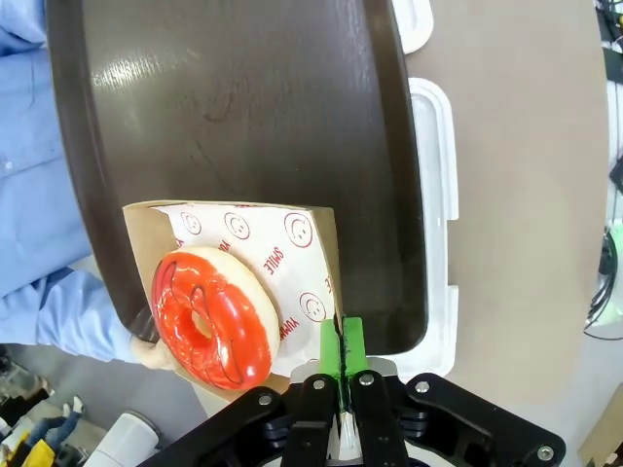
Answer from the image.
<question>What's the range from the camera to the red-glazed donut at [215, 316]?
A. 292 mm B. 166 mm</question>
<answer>B. 166 mm</answer>
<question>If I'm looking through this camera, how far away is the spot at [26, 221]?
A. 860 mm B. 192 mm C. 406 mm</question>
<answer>C. 406 mm</answer>
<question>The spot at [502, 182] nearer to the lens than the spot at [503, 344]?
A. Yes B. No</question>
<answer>A. Yes</answer>
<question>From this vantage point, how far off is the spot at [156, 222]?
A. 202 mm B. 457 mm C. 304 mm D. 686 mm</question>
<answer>A. 202 mm</answer>
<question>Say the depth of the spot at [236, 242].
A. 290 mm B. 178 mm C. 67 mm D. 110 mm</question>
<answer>B. 178 mm</answer>
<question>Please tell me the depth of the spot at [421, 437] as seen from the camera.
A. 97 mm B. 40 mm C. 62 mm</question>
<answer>A. 97 mm</answer>
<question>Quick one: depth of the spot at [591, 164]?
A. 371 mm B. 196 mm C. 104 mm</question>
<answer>A. 371 mm</answer>
